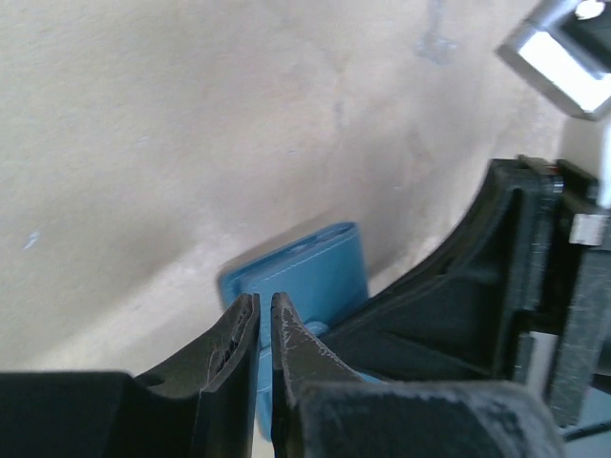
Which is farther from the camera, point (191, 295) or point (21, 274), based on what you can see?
point (191, 295)

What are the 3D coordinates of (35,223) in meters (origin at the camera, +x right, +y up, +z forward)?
(-0.098, 0.002, 0.143)

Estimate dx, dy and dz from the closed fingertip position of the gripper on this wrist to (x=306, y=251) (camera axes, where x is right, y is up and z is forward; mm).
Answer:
(15, 15, 56)

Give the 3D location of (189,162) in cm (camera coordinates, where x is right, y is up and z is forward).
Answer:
(-5.0, 2.8, 17.3)

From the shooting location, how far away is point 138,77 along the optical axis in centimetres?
15.5

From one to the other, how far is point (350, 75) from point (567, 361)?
0.16 m

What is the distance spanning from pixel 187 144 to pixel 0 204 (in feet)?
0.23

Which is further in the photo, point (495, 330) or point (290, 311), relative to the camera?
point (495, 330)

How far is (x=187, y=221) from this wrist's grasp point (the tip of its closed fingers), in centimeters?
5.6

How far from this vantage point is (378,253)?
0.25 metres

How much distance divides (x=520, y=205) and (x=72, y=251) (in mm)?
162

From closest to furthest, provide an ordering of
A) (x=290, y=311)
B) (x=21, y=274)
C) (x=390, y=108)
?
(x=290, y=311) < (x=21, y=274) < (x=390, y=108)

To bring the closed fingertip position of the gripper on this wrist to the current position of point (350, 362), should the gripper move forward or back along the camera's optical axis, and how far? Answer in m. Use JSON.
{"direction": "forward", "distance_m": 0.051}

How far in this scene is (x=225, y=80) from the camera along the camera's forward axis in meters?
0.18

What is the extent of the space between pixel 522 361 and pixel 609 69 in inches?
3.87

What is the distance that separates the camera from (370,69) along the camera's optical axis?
0.22 meters

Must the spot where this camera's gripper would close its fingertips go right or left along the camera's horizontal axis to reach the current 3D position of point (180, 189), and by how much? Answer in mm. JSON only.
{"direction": "left", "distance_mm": 39}

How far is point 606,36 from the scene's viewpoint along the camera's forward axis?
126 millimetres

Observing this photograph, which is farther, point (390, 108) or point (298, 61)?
point (390, 108)

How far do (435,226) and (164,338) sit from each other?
7.33 inches

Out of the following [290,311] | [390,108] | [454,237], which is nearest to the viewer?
[290,311]

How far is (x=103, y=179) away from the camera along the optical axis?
0.15m

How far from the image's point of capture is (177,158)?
0.555 ft

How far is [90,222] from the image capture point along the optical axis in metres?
0.15

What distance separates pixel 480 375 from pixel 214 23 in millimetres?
181

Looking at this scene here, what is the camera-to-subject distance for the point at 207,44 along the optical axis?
169 millimetres

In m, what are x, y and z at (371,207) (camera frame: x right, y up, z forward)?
(0.038, 0.012, 0.241)
